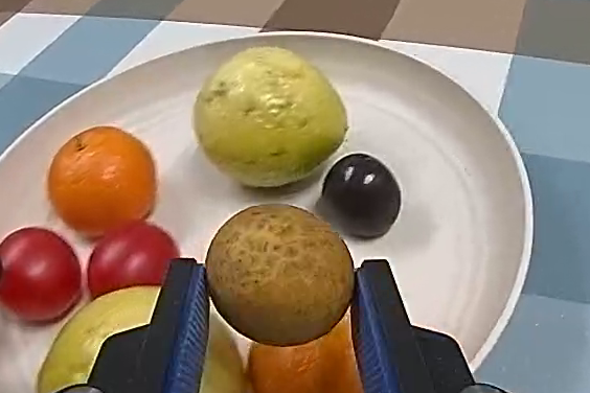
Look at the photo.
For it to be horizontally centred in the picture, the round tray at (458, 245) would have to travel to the left.
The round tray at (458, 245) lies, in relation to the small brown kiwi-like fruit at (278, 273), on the right side of it in the image.
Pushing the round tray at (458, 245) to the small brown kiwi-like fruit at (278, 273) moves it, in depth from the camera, closer
